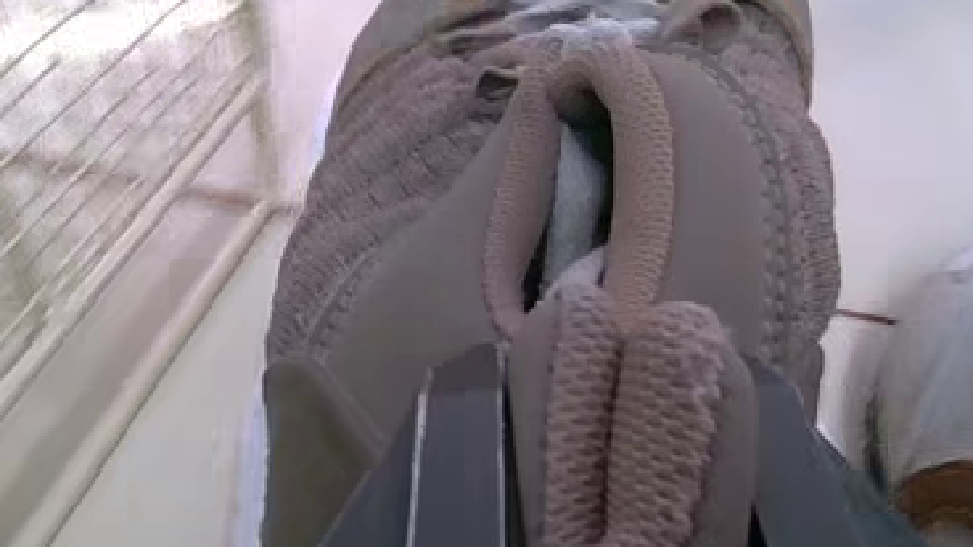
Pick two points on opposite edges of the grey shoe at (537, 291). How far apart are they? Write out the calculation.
True size ≈ 6.9 cm
Edges: (288, 250), (817, 338)
Size in pixels = √((817 - 288)² + (338 - 250)²) = 536 px
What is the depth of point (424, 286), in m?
0.110
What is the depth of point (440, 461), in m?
0.071
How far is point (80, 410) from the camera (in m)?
0.203
